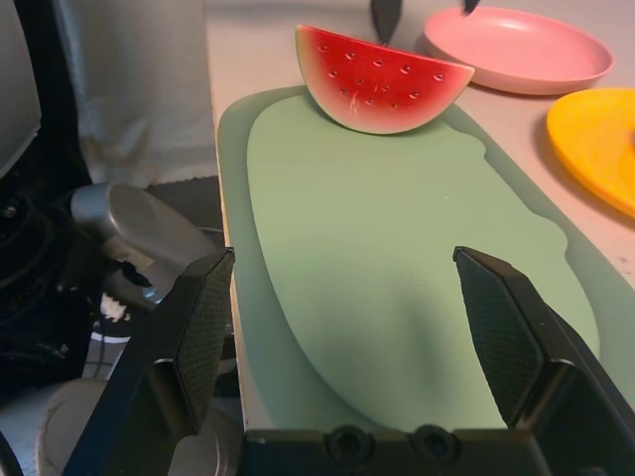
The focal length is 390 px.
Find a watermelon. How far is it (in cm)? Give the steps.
Position in the image: (378, 89)
Edges: (300, 70), (447, 107)
Span in pixels = sqrt((447 - 300)^2 + (107 - 70)^2) = 152 px
True span: about 11.6 cm
Distance = focal length * true span / span in pixels = 390 * 11.6 / 152 = 29.8 cm
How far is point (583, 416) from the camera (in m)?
0.07
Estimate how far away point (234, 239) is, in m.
0.24
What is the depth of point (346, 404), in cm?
17.4
